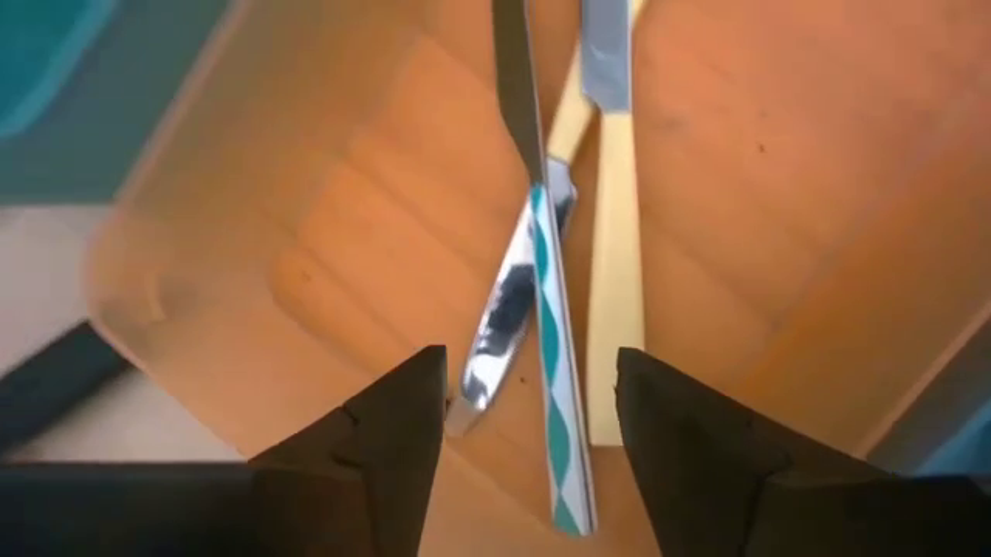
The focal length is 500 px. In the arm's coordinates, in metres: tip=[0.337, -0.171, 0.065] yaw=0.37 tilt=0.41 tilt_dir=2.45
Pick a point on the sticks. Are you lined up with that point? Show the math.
Sticks: pixel (545, 311)
Going straight down, the gripper lands at: (562, 335)
Gap right in the image ~ -0.007 m
Gap up in the image ~ 0.008 m
Image right, in the arm's axes = (cos(yaw), sin(yaw)) = (cos(0.37), sin(0.37)) = (0.932, 0.362)
Image up, in the arm's axes = (-sin(yaw), cos(yaw)) = (-0.362, 0.932)
Move = gap right * image right + gap up * image up = -0.007 * (0.932, 0.362) + 0.008 * (-0.362, 0.932) = (-0.009, 0.005) m
New position = tip + move = (0.337, -0.171) + (-0.009, 0.005) = (0.328, -0.166) m
Length of the move = sqrt((-0.009)**2 + 0.005**2) = 0.010 m
Lined up (within 0.02 m)? 0.010 < 0.02, so yes
